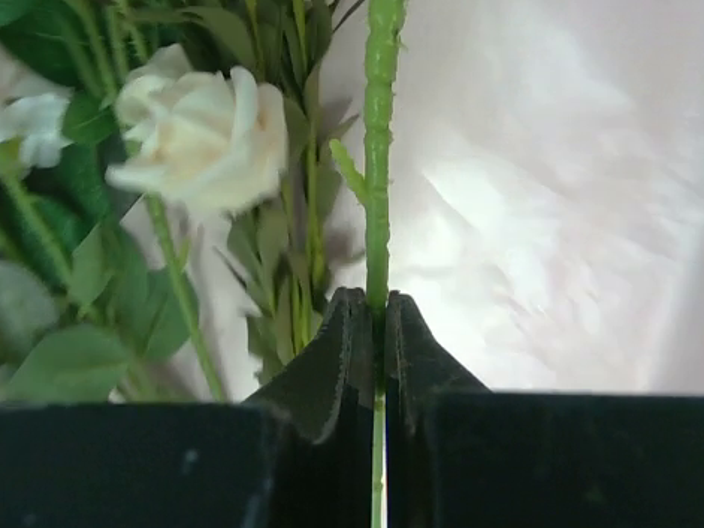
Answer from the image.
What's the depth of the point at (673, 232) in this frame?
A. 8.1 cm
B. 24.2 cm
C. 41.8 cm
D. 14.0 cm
B. 24.2 cm
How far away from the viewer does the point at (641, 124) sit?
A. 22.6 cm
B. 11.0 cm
A. 22.6 cm
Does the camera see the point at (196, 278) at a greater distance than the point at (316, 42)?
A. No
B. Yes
B. Yes
